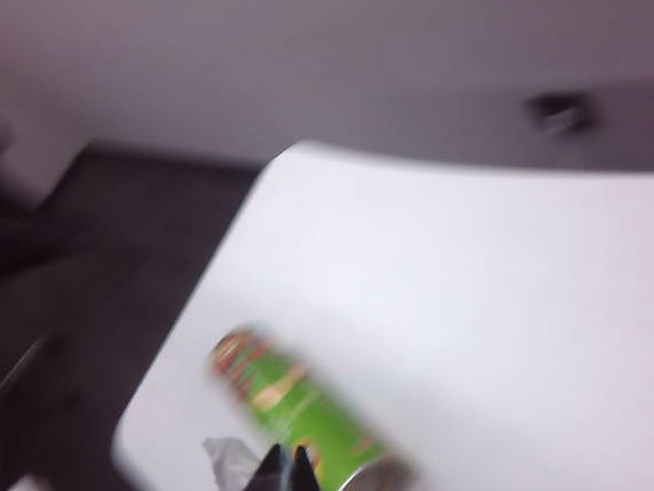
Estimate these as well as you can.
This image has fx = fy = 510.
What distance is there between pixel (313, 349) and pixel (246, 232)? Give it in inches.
They're about 9.5 in apart.

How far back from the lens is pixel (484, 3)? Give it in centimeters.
It's 69.5 cm away.

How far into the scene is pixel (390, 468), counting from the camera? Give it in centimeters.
Roughly 38.6 cm.

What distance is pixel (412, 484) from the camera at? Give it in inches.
Roughly 15.3 in.

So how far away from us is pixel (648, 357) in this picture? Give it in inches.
Somewhere near 13.3 in.

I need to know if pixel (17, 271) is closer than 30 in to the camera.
yep

